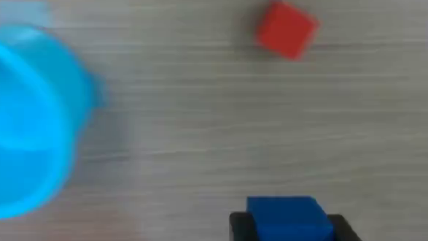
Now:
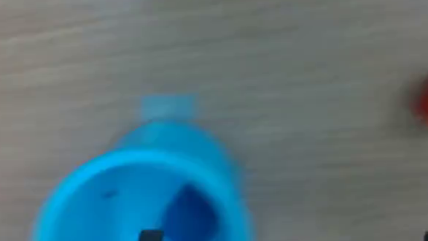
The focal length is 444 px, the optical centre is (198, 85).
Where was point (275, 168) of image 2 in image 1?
[127, 83]
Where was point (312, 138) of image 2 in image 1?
[162, 56]
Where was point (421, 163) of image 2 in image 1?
[261, 87]
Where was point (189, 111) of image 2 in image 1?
[44, 20]
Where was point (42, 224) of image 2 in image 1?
out of view
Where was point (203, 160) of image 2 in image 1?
[20, 54]
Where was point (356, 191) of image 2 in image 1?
[201, 110]
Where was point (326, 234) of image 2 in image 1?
[173, 149]
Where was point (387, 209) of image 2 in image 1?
[229, 128]
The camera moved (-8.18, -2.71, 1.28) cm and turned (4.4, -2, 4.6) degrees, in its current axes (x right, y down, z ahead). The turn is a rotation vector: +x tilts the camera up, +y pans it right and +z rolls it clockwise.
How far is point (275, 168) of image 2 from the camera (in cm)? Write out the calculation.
Match in image 1: (127, 83)
Lens distortion: small
With the camera's turn undone = (127, 83) rotated by (-4.4, 2, -4.6) degrees = (144, 122)
Shift in x = 144 - 275 = -131 px
Pixels from centre = 144 - 198 = -54 px
Depth = (focal length * move right - pixels from centre * move ahead) / shift = (444 * (-8.18) - (-54) * 1.28) / (-131) = (-3631.92 - (-69.12)) / (-131) = -3562.8 / (-131) = 27.2 cm
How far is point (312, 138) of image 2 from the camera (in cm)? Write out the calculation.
Match in image 1: (162, 56)
Lens distortion: small
With the camera's turn undone = (162, 56) rotated by (-4.4, 2, -4.6) degrees = (177, 92)
Shift in x = 177 - 312 = -135 px
Pixels from centre = 177 - 198 = -21 px
Depth = (focal length * move right - pixels from centre * move ahead) / shift = (444 * (-8.18) - (-21) * 1.28) / (-135) = (-3631.92 - (-26.88)) / (-135) = -3605.04 / (-135) = 26.7 cm
